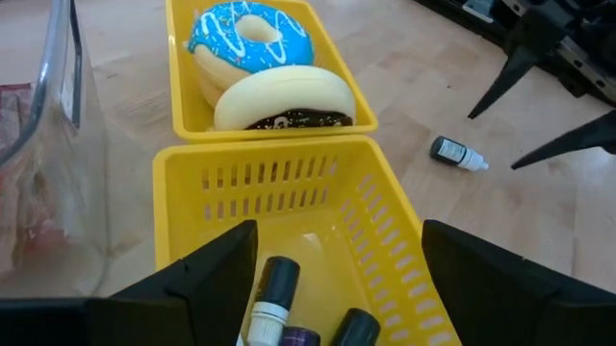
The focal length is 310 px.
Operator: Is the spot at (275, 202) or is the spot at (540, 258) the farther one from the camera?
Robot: spot at (540, 258)
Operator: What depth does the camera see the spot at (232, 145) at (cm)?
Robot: 14.7
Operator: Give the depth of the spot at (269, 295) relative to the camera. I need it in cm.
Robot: 14.9
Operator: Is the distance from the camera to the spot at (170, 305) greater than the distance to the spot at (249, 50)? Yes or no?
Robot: no
